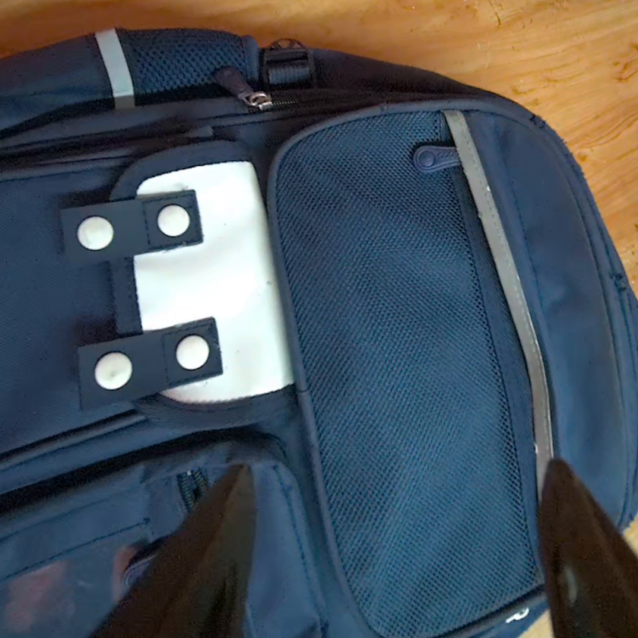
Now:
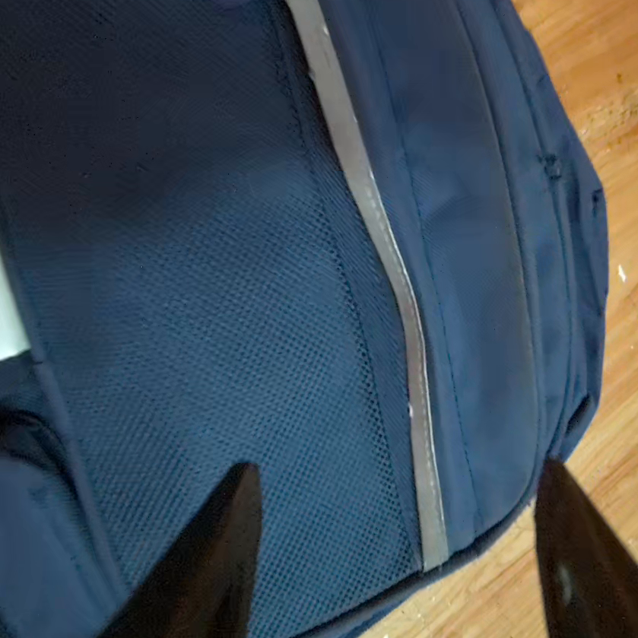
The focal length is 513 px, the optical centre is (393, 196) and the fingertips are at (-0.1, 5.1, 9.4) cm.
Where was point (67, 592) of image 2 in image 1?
[292, 579]
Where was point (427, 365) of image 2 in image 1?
[550, 411]
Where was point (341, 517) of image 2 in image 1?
[487, 531]
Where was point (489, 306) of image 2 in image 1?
[589, 373]
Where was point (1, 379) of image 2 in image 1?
[274, 403]
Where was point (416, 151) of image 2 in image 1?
[539, 264]
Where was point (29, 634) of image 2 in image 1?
[260, 615]
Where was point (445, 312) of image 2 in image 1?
[560, 374]
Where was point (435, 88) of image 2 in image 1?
[552, 227]
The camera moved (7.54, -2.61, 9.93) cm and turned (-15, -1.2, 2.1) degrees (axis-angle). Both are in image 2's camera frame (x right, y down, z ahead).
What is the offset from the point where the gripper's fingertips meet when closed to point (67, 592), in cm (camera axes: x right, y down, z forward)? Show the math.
Same point in image 1: (292, 579)
Lens distortion: small
Corrected for the turn = (292, 579) rotated by (15, 1.2, -2.1) degrees = (326, 402)
Shift in x = 326 − 67 = 259 px
Pixels from centre = 326 − 393 = -67 px
Depth = (focal length × move right − pixels from centre × move ahead) / shift = (513 × 7.54 − (-67) × 9.93) / 259 = (3868.02 − (-665.31)) / 259 = 4533.33 / 259 = 17.5 cm
Right of the camera ≈ -11.2 cm
Down from the camera ≈ 12.7 cm
Offset = (right, down, depth) − fingertips = (-11.2, 12.7, 17.5) − (-0.1, 5.1, 9.4) = (-11.1, 7.6, 8.1) cm
If I closed now, would that point be between the fingertips? no
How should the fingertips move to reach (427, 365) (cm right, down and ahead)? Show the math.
Same point in image 1: (550, 411)
Lens distortion: small
Corrected for the turn = (550, 411) rotated by (15, 1.2, -2.1) degrees = (556, 261)
Shift in x = 556 − 427 = 129 px
Pixels from centre = 556 − 393 = 163 px
Depth = (focal length × move right − pixels from centre × move ahead) / shift = (513 × 7.54 − 163 × 9.93) / 129 = (3868.02 − 1618.59) / 129 = 2249.43 / 129 = 17.4 cm
Right of the camera ≈ 1.1 cm
Down from the camera ≈ 5.3 cm
Offset = (right, down, depth) − fingertips = (1.1, 5.3, 17.4) − (-0.1, 5.1, 9.4) = (1.2, 0.2, 8.0) cm
If I closed now, would that point be between the fingertips? no
